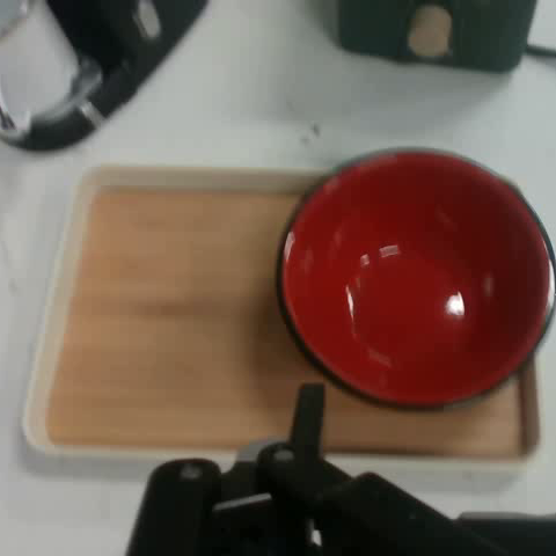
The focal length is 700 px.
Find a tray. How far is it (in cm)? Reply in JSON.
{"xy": [163, 313], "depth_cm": 44.1}
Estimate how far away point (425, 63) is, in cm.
51.7
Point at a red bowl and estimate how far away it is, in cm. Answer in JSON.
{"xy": [416, 276], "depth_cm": 44.2}
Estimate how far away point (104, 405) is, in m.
0.418
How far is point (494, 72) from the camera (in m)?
0.514
